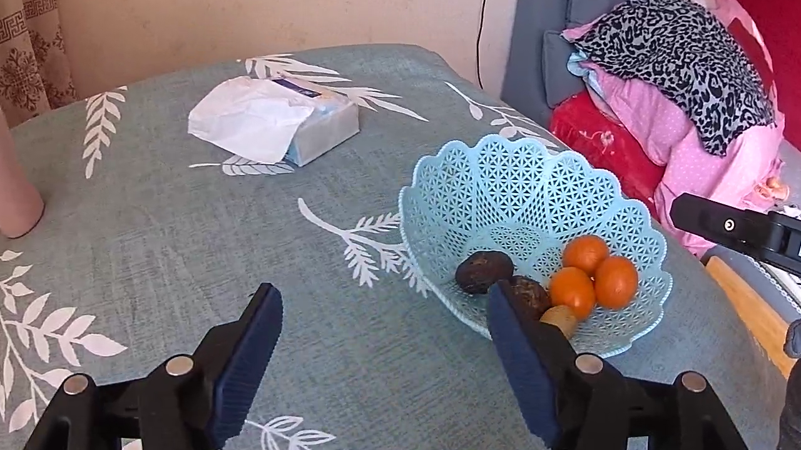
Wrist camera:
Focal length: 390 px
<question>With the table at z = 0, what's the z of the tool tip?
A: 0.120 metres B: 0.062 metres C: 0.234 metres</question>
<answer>A</answer>
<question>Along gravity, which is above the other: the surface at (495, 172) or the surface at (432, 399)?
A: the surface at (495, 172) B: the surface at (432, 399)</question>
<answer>A</answer>
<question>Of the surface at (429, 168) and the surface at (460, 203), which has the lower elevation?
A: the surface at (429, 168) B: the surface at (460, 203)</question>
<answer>B</answer>
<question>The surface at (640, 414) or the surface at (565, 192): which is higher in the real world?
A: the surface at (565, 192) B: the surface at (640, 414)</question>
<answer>B</answer>
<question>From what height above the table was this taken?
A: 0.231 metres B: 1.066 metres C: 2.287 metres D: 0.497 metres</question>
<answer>A</answer>
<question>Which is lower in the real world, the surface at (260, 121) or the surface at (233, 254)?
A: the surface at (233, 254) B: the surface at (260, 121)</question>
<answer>A</answer>
